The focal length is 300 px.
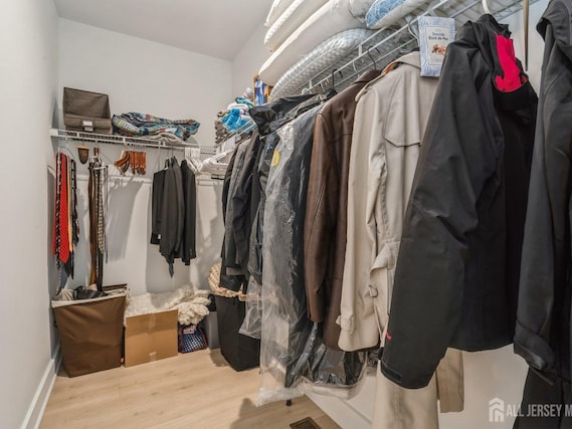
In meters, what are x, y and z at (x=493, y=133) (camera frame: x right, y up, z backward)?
(0.46, 0.18, -0.68)

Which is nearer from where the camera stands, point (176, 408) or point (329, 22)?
point (329, 22)

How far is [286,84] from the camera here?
4.87 ft

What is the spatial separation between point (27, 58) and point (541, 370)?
2.38 meters

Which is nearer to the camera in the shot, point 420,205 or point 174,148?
point 420,205

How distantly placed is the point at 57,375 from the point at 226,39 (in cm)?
319

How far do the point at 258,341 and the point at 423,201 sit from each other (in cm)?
203

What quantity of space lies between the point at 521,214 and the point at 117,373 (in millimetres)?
2625

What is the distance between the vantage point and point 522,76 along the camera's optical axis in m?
0.74

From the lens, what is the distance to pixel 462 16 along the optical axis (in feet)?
3.29

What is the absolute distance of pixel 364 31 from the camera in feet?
3.68

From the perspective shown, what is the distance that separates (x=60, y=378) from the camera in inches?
81.5

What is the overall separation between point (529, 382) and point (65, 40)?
3550mm

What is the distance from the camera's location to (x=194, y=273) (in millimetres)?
2994

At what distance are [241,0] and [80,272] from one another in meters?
2.64

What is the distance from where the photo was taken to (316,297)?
92 centimetres

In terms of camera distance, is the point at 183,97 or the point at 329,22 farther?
the point at 183,97

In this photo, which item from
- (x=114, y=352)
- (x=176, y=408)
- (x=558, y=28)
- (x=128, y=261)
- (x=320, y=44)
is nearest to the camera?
(x=558, y=28)

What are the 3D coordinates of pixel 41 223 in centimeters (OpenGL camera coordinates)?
(-152, -6, -178)

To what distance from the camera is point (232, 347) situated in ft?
7.49

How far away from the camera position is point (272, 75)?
1615 mm

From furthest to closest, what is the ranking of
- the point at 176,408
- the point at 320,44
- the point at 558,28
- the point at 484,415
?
the point at 176,408 → the point at 320,44 → the point at 484,415 → the point at 558,28

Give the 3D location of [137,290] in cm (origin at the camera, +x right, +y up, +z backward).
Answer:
(-141, -72, -273)
